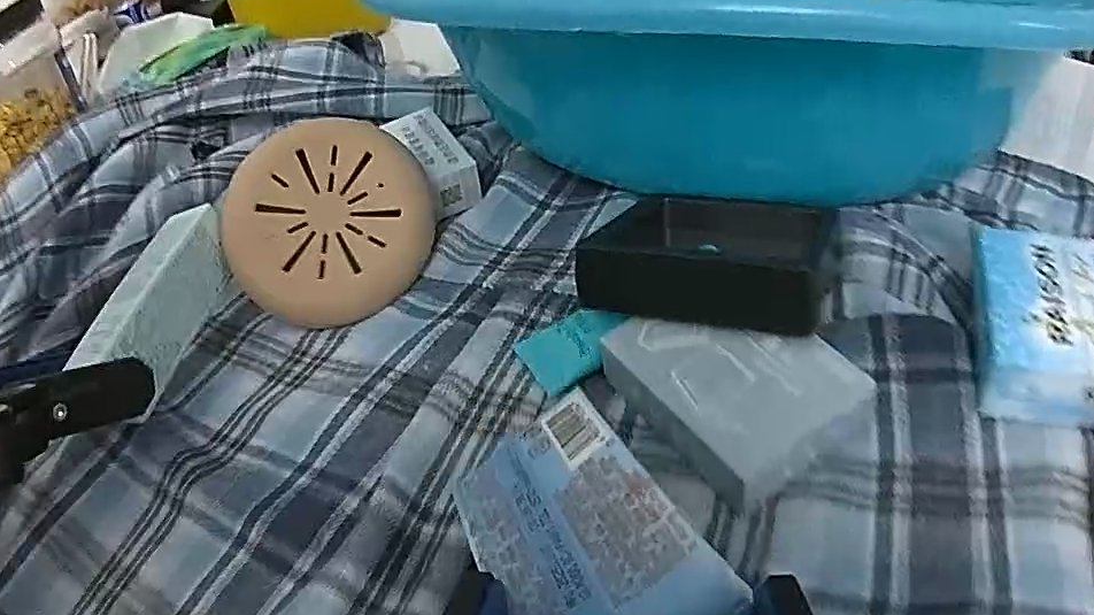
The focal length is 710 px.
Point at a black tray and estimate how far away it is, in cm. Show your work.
Pixel: (705, 268)
Opposite edges: (579, 246), (832, 275)
Size in the image = √((832 − 579)² + (275 − 246)²) = 255 px
Real size ≈ 7.0 cm
Distance = focal length × real size ÷ size in the image = 710 × 7.0 ÷ 255 = 19.5 cm
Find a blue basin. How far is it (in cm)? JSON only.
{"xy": [739, 66], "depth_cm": 18.1}
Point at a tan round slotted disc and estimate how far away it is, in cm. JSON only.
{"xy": [328, 237], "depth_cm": 23.8}
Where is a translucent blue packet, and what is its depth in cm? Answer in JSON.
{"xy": [595, 574], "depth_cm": 12.9}
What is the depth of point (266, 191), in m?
0.24
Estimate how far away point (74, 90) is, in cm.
33.3
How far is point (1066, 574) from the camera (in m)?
0.14
